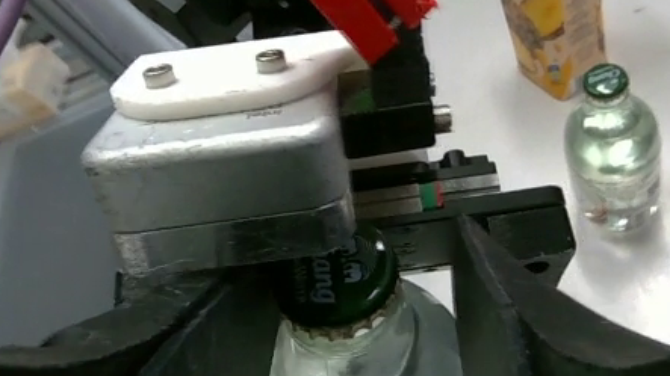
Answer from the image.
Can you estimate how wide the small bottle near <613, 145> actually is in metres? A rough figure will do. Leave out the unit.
0.06
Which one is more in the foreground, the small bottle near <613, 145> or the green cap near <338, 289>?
green cap
